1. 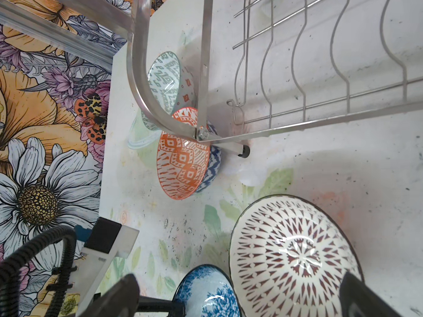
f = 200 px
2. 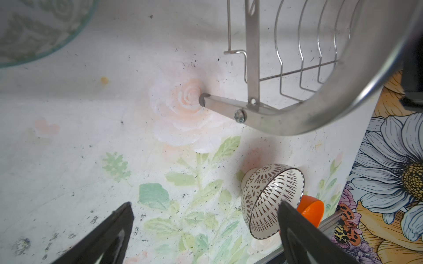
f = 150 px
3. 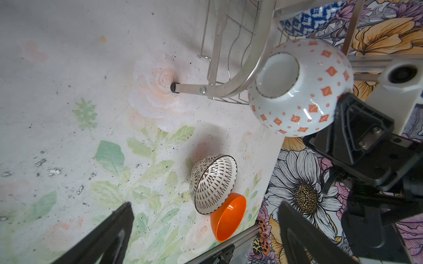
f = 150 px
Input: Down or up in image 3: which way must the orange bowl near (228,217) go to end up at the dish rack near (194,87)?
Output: up
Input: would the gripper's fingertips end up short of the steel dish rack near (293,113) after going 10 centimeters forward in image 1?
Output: Yes
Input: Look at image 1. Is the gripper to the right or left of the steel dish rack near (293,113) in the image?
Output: left
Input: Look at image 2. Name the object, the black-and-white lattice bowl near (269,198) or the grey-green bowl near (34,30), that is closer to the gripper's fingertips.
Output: grey-green bowl
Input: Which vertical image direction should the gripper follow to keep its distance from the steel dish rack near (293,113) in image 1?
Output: down
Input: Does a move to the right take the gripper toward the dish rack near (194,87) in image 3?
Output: No
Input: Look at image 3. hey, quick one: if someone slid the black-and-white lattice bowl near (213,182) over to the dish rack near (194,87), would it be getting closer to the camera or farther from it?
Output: closer
